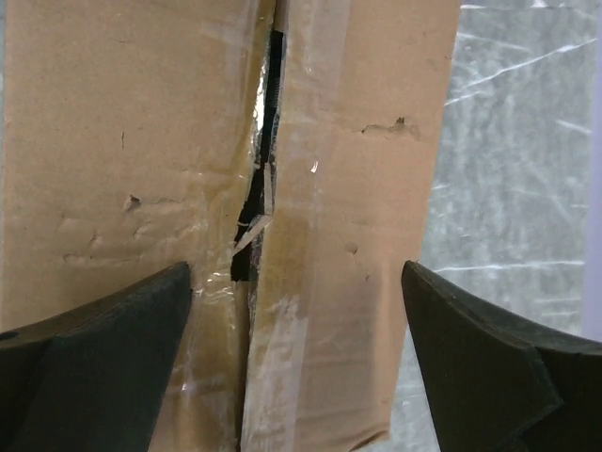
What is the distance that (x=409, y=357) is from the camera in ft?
1.097

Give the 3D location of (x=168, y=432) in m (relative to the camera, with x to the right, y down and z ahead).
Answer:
(-0.053, 0.079, 0.139)

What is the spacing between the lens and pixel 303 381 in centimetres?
15.9

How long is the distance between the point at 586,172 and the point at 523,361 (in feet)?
1.417

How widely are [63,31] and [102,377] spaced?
0.095 meters

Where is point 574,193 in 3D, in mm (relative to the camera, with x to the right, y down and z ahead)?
(289, -33, 397)

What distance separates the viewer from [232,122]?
0.436ft

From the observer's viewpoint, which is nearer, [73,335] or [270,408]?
[73,335]

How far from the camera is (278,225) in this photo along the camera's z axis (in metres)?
0.141

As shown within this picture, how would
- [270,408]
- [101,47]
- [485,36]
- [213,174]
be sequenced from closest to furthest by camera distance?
1. [101,47]
2. [213,174]
3. [270,408]
4. [485,36]

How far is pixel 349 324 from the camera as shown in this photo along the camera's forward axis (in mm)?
165

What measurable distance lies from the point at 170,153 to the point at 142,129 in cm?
1.1

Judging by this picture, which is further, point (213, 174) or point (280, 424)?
point (280, 424)

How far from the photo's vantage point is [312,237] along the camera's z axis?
5.83 inches

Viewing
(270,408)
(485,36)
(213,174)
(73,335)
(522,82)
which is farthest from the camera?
(522,82)

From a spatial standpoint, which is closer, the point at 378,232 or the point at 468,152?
the point at 378,232

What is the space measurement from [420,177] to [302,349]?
0.304 ft

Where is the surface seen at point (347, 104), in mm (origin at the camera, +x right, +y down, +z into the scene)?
(15, -47, 145)

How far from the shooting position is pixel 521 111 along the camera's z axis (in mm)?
339

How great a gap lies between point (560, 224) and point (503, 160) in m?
0.123

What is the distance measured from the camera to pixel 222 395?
147 millimetres

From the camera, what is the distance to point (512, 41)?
1.046 ft

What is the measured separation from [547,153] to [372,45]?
12.09 inches
